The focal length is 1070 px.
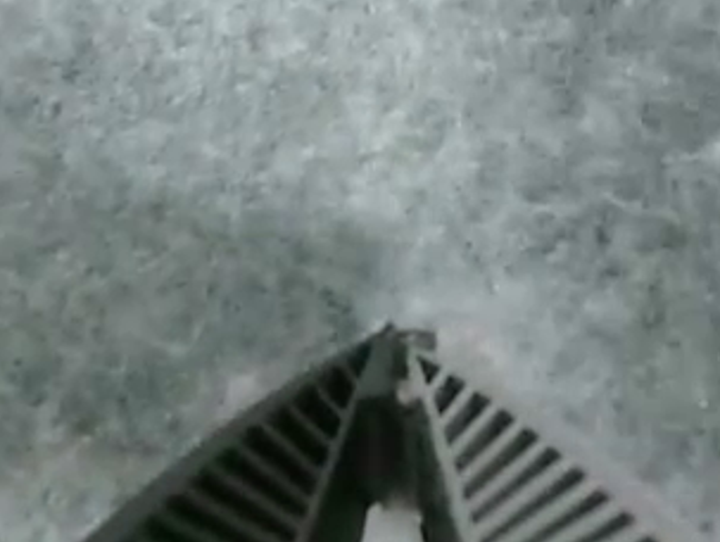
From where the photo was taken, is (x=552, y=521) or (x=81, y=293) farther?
(x=81, y=293)

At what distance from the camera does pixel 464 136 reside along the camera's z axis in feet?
0.50

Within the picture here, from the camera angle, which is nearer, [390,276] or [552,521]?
[552,521]

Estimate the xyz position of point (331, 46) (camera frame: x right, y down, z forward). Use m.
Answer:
(-0.004, -0.033, 0.157)

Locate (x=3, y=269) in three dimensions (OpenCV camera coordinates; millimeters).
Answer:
(-52, 0, 162)

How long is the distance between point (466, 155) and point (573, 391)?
0.04 m

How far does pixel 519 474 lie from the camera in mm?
103

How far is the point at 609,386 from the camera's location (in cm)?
14.7

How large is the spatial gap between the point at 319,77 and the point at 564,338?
0.05 m

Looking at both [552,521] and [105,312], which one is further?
[105,312]

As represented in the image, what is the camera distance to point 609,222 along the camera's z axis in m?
0.15

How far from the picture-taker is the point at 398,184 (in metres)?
0.15

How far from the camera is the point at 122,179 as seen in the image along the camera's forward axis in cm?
16.0

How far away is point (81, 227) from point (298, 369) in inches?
1.52

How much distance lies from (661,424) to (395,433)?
0.04m

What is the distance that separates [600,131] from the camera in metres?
0.15

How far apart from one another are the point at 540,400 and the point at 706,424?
2.3cm

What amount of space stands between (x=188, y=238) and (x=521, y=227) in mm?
48

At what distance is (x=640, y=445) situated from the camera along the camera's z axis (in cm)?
14.6

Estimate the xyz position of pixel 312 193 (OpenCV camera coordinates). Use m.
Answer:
(-0.007, -0.011, 0.156)

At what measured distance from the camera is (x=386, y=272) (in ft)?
0.50
